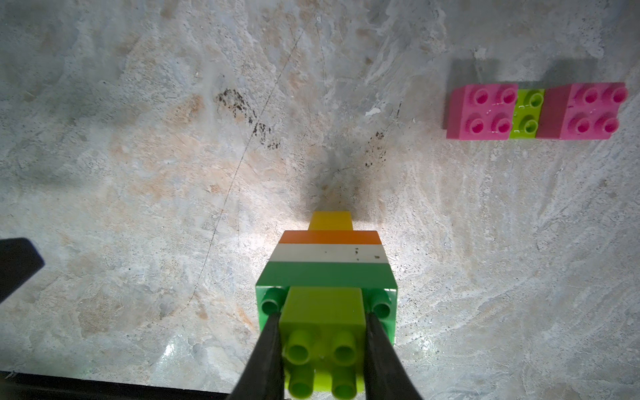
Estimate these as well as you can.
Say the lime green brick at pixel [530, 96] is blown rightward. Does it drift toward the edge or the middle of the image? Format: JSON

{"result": "the edge"}

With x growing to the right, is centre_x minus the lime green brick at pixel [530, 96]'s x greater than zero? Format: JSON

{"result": "no"}

